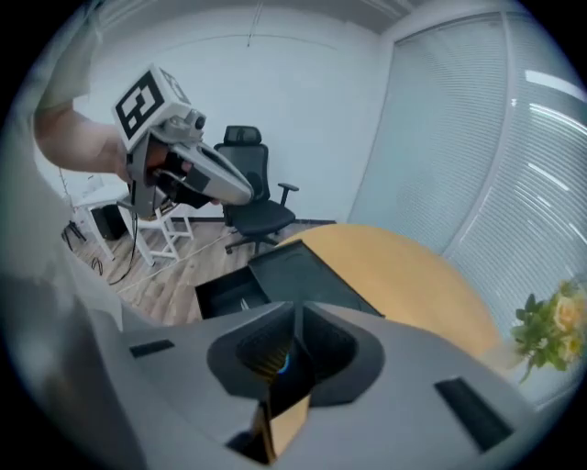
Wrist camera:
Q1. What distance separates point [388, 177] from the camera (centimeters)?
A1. 104.9 centimeters

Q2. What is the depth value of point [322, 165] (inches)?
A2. 60.5 inches

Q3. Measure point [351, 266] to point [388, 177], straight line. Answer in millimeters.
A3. 1100 millimeters

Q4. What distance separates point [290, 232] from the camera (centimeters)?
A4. 177.2 centimeters

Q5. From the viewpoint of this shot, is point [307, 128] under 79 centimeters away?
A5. no

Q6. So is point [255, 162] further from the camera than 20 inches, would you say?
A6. yes

